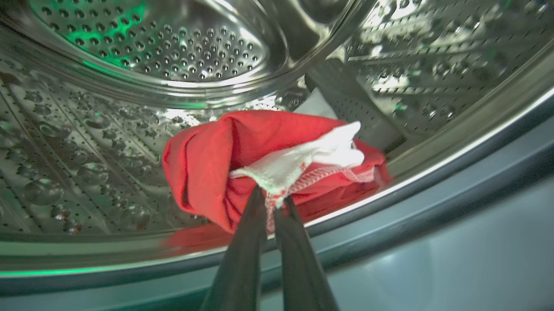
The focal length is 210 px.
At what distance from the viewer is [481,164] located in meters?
0.11

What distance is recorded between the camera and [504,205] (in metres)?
0.10

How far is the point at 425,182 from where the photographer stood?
12.7 centimetres

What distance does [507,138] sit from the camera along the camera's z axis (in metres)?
0.11
